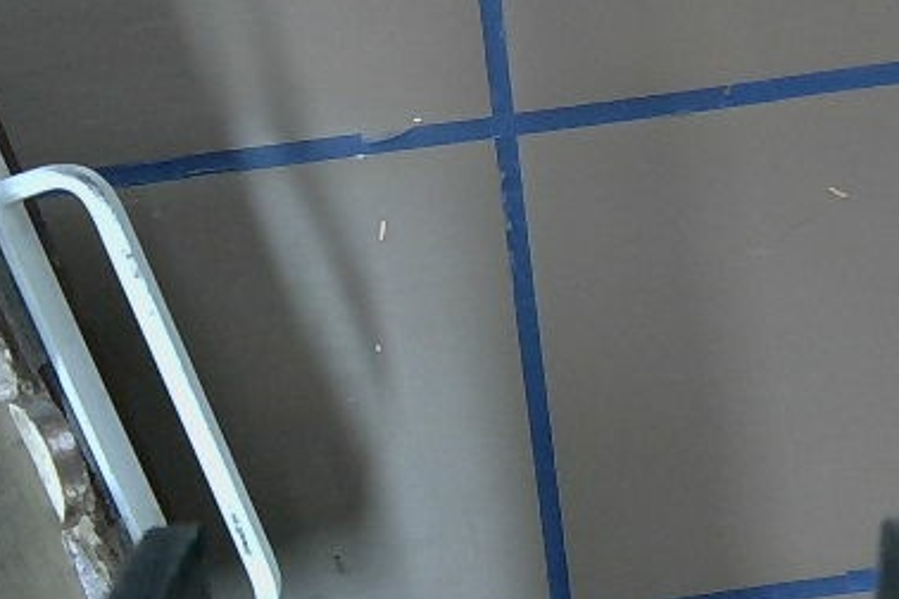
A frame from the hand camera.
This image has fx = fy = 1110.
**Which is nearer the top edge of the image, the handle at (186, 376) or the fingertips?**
the handle at (186, 376)

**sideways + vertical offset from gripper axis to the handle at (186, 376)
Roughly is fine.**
0.10 meters to the left, 0.03 meters down

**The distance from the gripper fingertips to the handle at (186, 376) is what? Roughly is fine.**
0.21 meters

